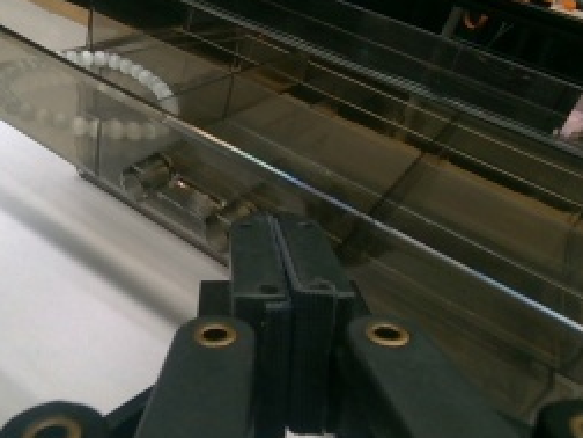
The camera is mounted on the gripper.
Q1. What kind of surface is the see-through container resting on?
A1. It is resting on a plain white surface.

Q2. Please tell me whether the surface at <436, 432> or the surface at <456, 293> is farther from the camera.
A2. My answer is the surface at <456, 293>.

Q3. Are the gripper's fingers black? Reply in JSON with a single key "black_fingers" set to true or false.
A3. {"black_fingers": true}

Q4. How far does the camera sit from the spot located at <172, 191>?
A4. I'd say 13.3cm.

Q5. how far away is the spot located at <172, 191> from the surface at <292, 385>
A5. 7.2cm or so.

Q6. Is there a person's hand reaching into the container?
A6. No, there isn't.

